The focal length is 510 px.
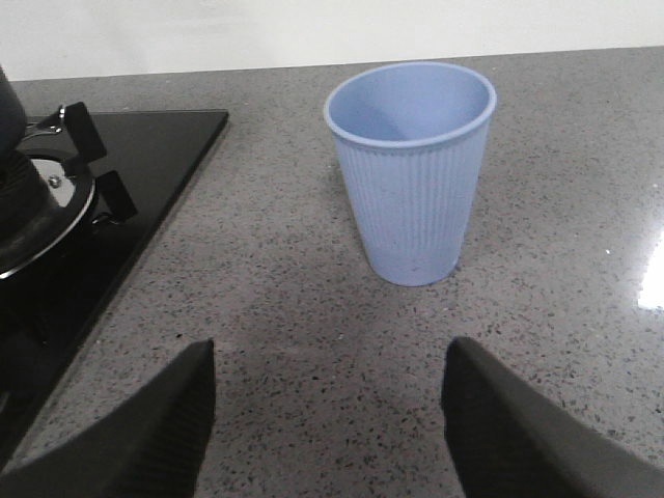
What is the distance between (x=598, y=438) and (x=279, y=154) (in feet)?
1.253

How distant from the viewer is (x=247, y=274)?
0.328m

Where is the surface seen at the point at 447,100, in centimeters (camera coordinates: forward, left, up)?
(27.7, -6.1, 7.5)

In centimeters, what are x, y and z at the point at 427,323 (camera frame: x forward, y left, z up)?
(27.9, -5.1, -4.7)

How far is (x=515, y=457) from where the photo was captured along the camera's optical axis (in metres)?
0.080

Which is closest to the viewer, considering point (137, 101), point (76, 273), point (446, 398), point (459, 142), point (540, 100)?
point (446, 398)

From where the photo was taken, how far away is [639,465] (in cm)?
6.8

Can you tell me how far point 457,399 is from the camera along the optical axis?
4.26 inches

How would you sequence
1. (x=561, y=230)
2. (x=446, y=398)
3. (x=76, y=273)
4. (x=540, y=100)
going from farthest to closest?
1. (x=540, y=100)
2. (x=76, y=273)
3. (x=561, y=230)
4. (x=446, y=398)

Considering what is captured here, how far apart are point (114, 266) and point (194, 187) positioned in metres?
0.099

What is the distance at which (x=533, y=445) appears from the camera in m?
0.074

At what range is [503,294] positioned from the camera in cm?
28.8

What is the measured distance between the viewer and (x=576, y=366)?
0.249m

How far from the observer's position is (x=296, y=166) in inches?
16.37

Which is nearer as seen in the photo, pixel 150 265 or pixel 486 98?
pixel 486 98

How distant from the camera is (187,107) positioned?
519 millimetres

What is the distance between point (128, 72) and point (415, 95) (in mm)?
437

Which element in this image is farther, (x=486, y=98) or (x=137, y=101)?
(x=137, y=101)

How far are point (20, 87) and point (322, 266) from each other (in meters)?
0.510

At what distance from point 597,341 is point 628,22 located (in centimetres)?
35.2

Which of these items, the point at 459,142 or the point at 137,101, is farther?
the point at 137,101

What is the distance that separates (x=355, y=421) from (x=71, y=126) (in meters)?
0.326

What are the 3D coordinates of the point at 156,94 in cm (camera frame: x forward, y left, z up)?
(55.0, 19.3, 15.4)
